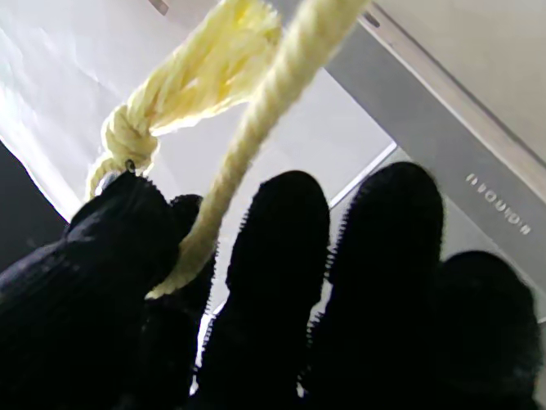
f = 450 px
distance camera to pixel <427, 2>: 33.2 cm
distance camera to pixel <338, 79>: 37.2 cm
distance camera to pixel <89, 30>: 52.1 cm
